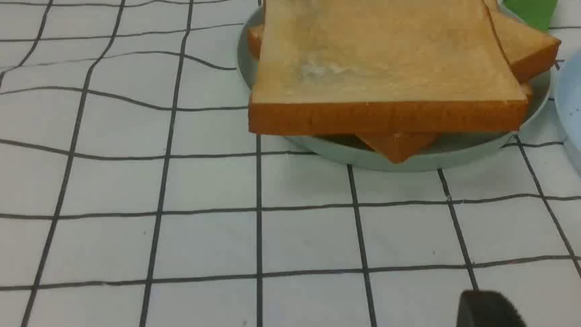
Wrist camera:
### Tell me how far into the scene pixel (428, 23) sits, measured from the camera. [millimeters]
Approx. 306 millimeters.

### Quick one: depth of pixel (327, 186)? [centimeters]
Approx. 31.5 centimeters.

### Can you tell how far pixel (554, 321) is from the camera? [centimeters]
Approx. 25.7 centimeters.

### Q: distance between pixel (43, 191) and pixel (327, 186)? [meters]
Approx. 0.142 meters.

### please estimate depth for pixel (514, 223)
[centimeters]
Approx. 29.7 centimeters.

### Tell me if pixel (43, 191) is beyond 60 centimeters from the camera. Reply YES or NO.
NO.

